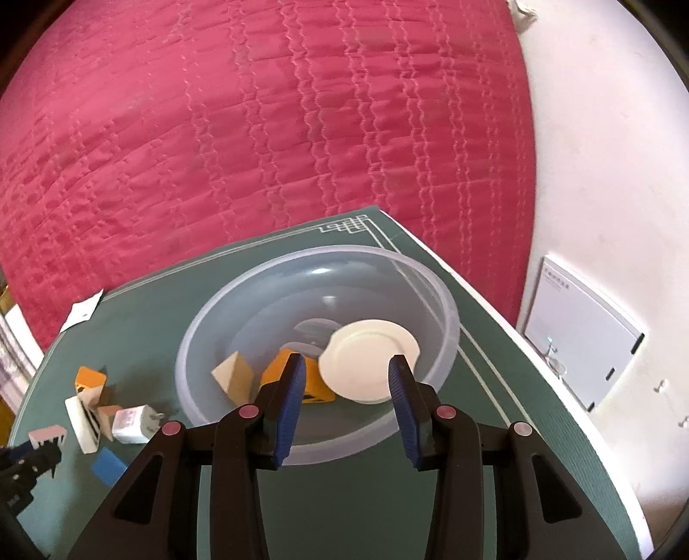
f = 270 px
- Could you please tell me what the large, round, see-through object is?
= A clear plastic bowl
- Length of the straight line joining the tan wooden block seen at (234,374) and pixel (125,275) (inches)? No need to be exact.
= 19
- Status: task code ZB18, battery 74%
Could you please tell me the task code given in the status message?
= The task code is ZB18.
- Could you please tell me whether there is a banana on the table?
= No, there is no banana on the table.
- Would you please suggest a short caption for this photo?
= Robot gripper over a green tabletop
